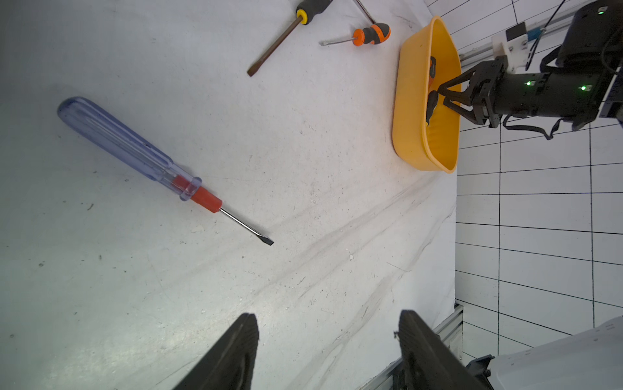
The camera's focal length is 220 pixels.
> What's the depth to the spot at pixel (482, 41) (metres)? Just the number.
0.621
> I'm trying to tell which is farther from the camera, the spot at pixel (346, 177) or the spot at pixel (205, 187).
spot at pixel (346, 177)
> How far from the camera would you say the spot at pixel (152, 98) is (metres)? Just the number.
0.163
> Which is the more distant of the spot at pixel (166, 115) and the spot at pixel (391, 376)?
spot at pixel (391, 376)
